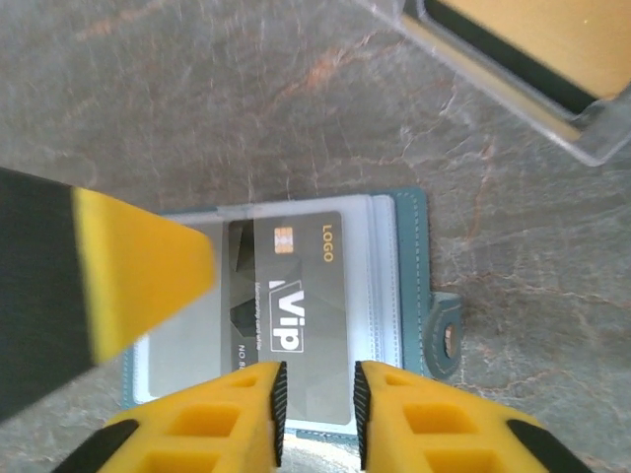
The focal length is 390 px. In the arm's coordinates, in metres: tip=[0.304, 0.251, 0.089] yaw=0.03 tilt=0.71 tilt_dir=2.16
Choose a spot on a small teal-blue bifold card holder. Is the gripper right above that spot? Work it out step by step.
Small teal-blue bifold card holder: pixel (418, 266)
Where the gripper would land: (387, 342)
Offset right in the image ≈ 0.013 m
Offset up in the image ≈ 0.029 m
Image right, in the arm's axes = (cos(yaw), sin(yaw)) = (cos(0.03), sin(0.03)) = (1.000, 0.030)
Image up, in the arm's axes = (-sin(yaw), cos(yaw)) = (-0.030, 1.000)
Move = offset right × image right + offset up × image up = 0.013 × (1.000, 0.030) + 0.029 × (-0.030, 1.000) = (0.012, 0.029) m
Goal = tip + move = (0.304, 0.251) + (0.012, 0.029) = (0.316, 0.280) m
Length of the move = √(0.012² + 0.029²) = 0.031 m
Lined up (within 0.02 m)? 0.031 ≥ 0.02, so no
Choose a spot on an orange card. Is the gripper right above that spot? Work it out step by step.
Orange card: pixel (562, 37)
Where the gripper would land: (387, 342)
Offset right in the image ≈ 0.063 m
Offset up in the image ≈ 0.096 m
Image right, in the arm's axes = (cos(yaw), sin(yaw)) = (cos(0.03), sin(0.03)) = (1.000, 0.030)
Image up, in the arm's axes = (-sin(yaw), cos(yaw)) = (-0.030, 1.000)
Move = offset right × image right + offset up × image up = 0.063 × (1.000, 0.030) + 0.096 × (-0.030, 1.000) = (0.060, 0.098) m
Goal = tip + move = (0.304, 0.251) + (0.060, 0.098) = (0.364, 0.349) m
Length of the move = √(0.060² + 0.098²) = 0.115 m
Lined up (within 0.02 m)? 0.115 ≥ 0.02, so no
